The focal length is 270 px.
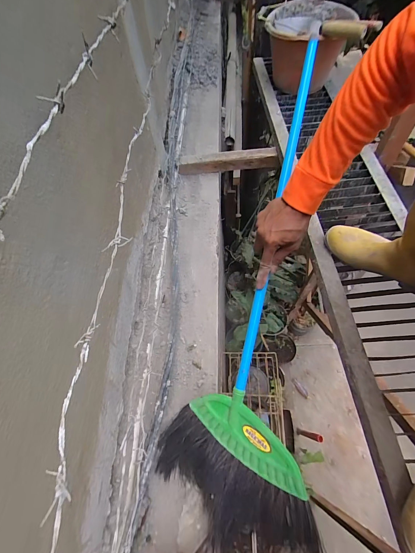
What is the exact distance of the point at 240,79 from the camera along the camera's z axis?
1.603 metres

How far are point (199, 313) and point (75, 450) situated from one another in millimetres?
392

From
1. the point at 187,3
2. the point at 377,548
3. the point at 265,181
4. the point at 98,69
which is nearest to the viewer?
the point at 98,69

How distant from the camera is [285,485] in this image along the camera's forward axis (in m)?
0.454

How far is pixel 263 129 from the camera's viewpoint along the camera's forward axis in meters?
1.639

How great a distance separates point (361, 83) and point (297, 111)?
0.693 ft

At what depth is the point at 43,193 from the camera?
0.301 m

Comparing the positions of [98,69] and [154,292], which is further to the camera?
[154,292]

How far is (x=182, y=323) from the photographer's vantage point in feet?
2.320

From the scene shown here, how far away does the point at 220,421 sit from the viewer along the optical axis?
528 millimetres

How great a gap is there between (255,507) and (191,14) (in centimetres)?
217.1

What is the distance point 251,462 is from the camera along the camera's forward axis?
1.605ft

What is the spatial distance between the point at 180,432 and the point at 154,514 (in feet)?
0.496

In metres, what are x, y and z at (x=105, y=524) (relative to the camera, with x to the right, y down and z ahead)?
(-0.169, 0.411, 0.482)

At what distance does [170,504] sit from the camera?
1.797 ft

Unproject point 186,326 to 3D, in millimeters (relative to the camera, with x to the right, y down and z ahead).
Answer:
(-52, 124, 702)

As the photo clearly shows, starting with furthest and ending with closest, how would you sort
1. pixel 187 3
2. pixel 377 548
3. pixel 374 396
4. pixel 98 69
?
pixel 187 3 > pixel 377 548 > pixel 374 396 > pixel 98 69

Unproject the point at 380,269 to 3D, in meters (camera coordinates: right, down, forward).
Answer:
(0.372, -0.017, 0.578)

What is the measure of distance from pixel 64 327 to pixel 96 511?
1.068ft

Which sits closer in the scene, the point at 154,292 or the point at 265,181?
the point at 154,292

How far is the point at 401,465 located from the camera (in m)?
0.464

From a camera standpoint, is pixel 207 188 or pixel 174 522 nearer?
pixel 174 522

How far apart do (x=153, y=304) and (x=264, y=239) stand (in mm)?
356
